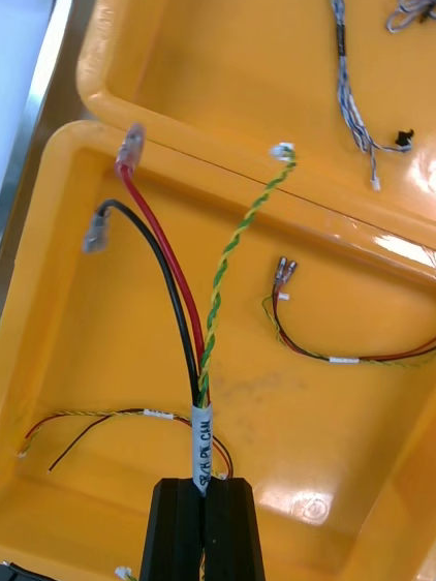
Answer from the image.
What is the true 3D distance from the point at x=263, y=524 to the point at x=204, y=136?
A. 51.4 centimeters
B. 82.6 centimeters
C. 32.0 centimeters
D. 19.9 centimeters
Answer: C
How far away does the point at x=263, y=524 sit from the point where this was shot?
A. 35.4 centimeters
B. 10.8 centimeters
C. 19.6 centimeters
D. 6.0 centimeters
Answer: A
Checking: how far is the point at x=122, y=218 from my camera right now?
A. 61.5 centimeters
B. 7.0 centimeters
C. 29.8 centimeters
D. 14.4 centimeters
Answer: C
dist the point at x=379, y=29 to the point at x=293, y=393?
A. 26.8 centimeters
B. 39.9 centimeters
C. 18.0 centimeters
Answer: A
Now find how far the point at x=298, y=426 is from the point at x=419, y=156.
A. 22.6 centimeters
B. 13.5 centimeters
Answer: A
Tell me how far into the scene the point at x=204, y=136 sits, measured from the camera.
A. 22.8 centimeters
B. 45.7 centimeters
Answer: A
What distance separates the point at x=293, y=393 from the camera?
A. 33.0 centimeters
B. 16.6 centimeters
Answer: A
